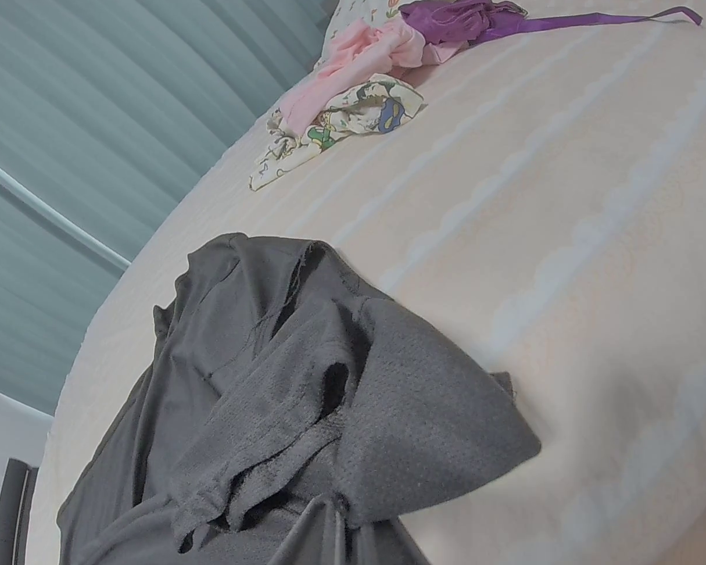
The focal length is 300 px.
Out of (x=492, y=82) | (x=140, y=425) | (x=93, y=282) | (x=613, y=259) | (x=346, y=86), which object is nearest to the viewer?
(x=613, y=259)

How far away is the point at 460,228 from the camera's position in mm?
174

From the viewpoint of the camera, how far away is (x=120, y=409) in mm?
318

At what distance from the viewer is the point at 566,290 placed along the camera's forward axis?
11.5 cm

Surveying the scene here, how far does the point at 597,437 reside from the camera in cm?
7.6

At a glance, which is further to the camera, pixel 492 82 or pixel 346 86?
pixel 346 86

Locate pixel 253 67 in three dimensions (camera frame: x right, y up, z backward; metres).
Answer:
(-0.476, 1.093, -1.330)

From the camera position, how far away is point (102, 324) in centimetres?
85.5

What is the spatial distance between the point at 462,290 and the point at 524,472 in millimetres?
88

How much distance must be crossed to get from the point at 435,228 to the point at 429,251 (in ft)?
0.063

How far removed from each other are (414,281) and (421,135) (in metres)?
0.176

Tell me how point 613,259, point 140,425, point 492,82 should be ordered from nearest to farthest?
1. point 613,259
2. point 140,425
3. point 492,82

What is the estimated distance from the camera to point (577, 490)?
0.226ft

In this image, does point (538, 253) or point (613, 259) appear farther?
point (538, 253)

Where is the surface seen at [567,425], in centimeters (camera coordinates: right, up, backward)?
(7.6, -4.6, -8.4)

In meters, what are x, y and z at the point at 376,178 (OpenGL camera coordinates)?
(0.021, 0.093, -0.269)

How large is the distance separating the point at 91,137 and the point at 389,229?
5.636ft

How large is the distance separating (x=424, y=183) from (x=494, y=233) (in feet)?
0.273

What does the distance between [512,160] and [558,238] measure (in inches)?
3.13

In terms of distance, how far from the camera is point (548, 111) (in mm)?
196

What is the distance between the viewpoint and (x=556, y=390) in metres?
0.093

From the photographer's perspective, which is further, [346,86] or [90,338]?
[90,338]

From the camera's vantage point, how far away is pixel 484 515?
79mm
